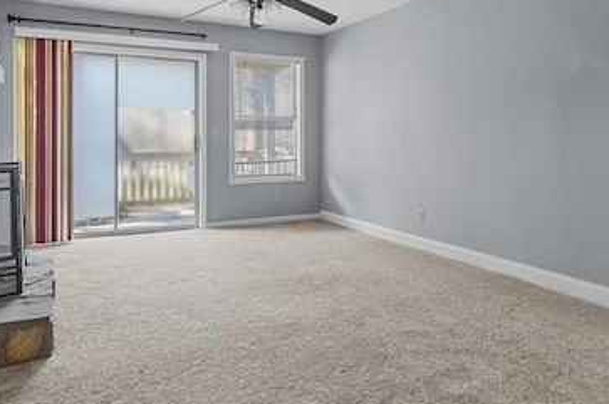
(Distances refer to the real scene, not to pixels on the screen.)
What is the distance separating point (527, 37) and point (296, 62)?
326cm

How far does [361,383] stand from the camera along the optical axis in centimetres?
235

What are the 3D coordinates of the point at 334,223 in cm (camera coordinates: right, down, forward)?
(38, 24, 628)

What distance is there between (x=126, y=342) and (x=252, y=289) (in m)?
1.07

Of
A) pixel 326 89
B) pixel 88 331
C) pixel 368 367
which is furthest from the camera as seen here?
pixel 326 89

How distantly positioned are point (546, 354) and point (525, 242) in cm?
141

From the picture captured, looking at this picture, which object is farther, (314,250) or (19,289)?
(314,250)

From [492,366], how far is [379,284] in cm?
140

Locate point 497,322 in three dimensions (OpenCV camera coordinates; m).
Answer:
(1.14, 0.69, 3.06)

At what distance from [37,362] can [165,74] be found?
3.87 meters

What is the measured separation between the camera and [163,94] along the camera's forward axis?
5792 millimetres

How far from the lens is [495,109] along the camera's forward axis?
159 inches

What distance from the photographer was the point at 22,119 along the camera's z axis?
16.3ft

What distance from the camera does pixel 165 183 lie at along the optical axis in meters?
6.30

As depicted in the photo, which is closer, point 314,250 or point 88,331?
point 88,331

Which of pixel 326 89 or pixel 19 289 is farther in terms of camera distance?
pixel 326 89

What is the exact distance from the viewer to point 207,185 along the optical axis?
5.94 metres

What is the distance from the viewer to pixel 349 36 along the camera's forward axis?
5825mm

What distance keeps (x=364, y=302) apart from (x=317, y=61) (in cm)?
388

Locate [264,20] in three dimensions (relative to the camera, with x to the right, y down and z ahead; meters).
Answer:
(-0.30, -1.36, 3.67)

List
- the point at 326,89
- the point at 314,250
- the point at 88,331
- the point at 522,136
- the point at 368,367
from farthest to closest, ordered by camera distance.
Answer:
the point at 326,89 → the point at 314,250 → the point at 522,136 → the point at 88,331 → the point at 368,367

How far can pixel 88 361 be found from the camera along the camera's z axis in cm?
262

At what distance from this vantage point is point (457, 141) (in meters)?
4.45
